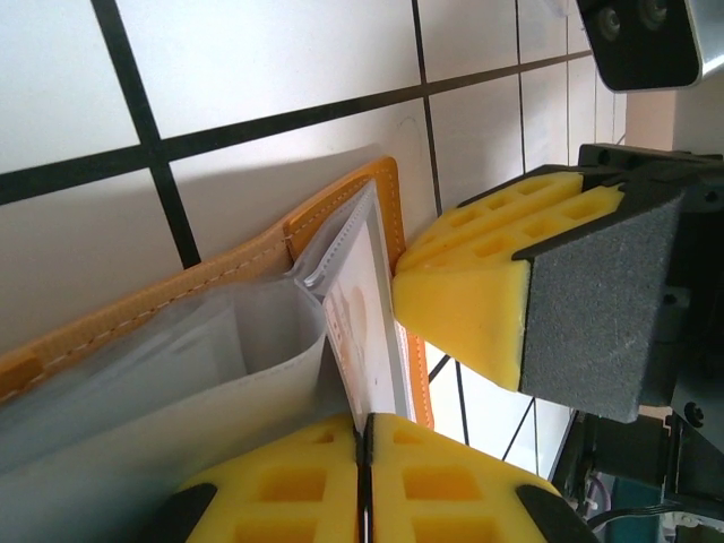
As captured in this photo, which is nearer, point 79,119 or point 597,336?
point 79,119

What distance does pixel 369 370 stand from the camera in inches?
3.93

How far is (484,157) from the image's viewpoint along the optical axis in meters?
0.19

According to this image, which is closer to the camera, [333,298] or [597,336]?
[333,298]

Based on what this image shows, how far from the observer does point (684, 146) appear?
0.13m

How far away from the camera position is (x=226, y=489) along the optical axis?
6.3 cm

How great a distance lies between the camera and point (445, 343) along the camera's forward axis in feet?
0.39

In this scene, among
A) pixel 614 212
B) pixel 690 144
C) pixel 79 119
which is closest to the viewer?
pixel 79 119

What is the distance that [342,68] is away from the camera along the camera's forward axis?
0.11 m

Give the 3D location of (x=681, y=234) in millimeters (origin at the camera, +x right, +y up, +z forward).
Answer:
(80, 10, 110)

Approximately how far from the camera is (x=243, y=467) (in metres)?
0.07

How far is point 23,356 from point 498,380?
98 mm

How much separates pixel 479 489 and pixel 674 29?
11.8cm

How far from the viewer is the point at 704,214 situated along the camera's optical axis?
0.11 meters

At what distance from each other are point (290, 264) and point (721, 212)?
10.1cm

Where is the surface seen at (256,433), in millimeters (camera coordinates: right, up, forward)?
(-18, -28, 78)

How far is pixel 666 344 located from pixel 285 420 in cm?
10.0

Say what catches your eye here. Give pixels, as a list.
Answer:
- clear sleeve [353, 296]
